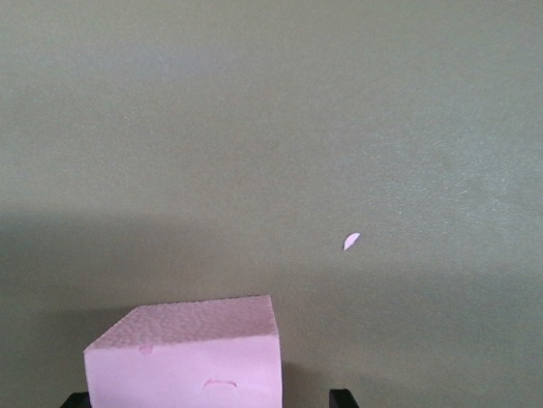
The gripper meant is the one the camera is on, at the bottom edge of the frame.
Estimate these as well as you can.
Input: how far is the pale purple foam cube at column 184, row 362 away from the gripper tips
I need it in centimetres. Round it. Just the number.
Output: 5
